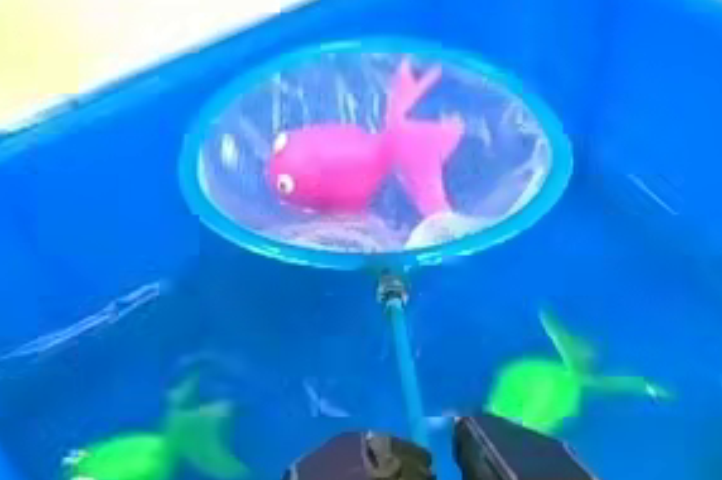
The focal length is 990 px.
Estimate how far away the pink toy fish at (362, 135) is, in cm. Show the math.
Actual span ≈ 3.5 cm
Opposite edges: (285, 132), (459, 140)
Apparent span = √((459 - 285)² + (140 - 132)²) = 174 px
Distance = focal length · actual span / apparent span = 990 · 3.5 / 174 = 19.9 cm
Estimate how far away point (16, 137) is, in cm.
21.4
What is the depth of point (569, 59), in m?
0.27
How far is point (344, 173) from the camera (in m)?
0.20
